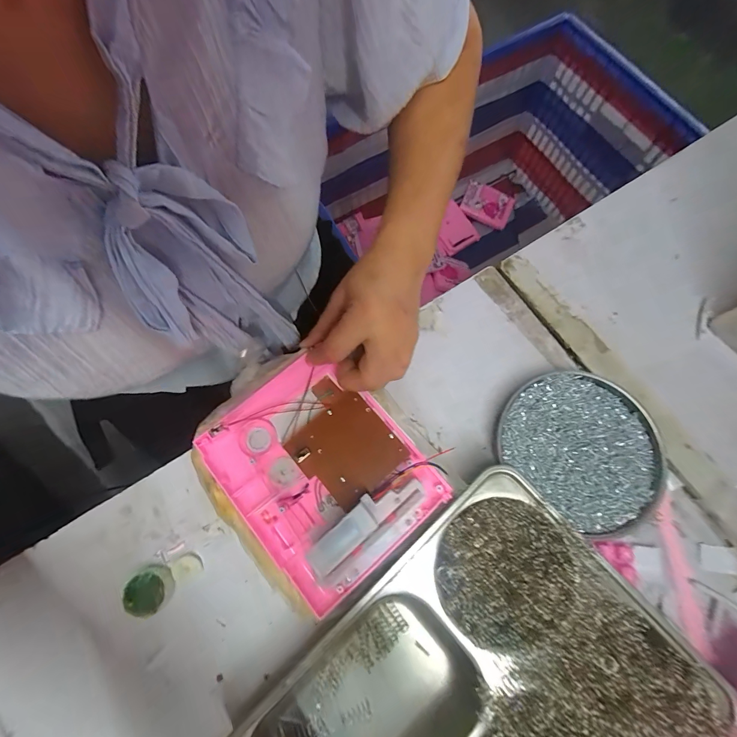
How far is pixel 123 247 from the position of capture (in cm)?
17.9

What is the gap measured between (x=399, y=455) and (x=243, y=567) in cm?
16.3

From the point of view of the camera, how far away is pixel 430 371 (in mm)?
343

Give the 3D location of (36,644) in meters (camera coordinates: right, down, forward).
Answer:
(-0.260, 0.216, 0.275)

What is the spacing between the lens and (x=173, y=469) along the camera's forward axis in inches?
12.37

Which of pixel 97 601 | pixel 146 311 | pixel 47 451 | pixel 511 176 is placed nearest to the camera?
pixel 146 311

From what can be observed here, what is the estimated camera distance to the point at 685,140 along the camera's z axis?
766 millimetres

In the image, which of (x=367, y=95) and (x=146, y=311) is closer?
(x=146, y=311)

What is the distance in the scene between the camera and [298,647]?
0.28m

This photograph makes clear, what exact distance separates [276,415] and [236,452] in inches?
1.67

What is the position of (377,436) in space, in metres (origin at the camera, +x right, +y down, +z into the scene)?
(0.007, 0.055, 0.285)

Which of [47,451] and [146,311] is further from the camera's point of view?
[47,451]

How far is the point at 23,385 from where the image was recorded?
20.2 cm

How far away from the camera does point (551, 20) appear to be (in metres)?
0.93

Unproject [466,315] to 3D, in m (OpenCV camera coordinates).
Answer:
(0.100, -0.054, 0.359)

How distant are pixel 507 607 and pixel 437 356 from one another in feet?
0.68

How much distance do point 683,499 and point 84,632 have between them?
509 mm

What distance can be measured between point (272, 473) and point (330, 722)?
0.609 ft

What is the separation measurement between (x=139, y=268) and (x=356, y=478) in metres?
0.20

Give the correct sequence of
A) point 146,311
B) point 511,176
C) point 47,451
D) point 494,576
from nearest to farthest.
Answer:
point 146,311, point 494,576, point 47,451, point 511,176

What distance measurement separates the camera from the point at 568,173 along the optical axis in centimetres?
104.2

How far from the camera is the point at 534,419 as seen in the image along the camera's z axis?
311 mm
